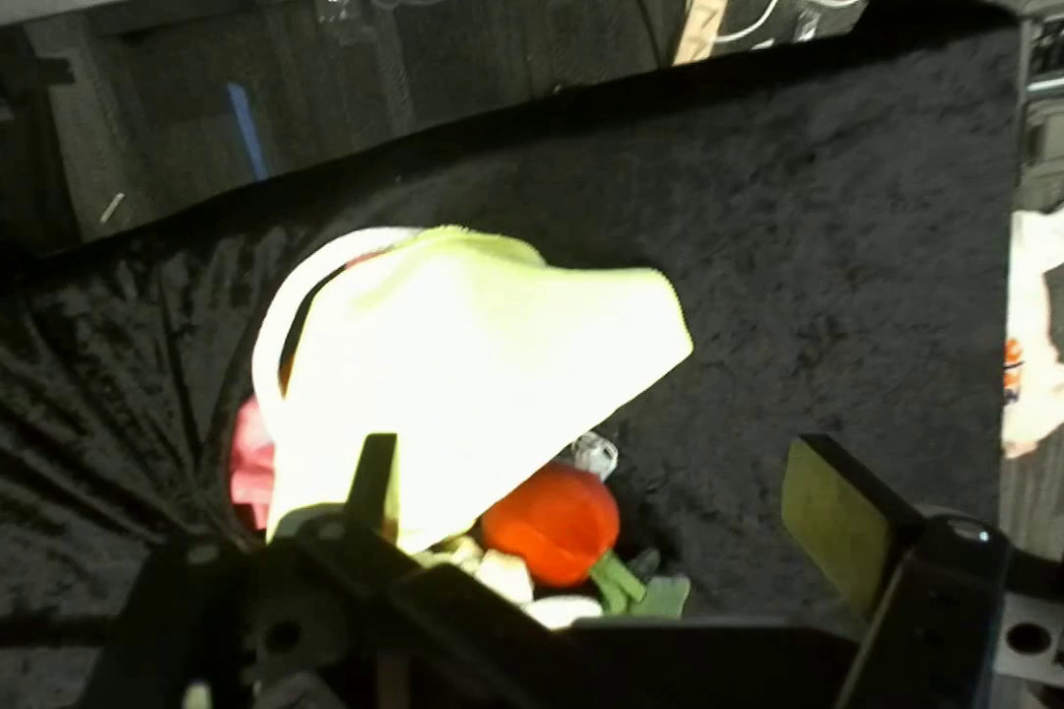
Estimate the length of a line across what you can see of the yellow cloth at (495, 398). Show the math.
True size ≈ 18.3 cm
Opposite edges: (292, 371), (611, 414)
Size in pixels = √((611 - 292)² + (414 - 371)²) = 322 px
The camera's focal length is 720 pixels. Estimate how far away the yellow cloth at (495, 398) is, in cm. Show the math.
Distance = focal length · true size / size in pixels = 720 · 18.3 / 322 = 40.9 cm
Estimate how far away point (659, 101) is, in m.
0.40
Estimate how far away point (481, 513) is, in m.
0.44
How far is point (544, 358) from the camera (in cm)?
39.4
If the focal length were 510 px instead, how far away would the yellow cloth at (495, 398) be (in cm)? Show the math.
Distance = focal length · true size / size in pixels = 510 · 18.3 / 322 = 29.0 cm
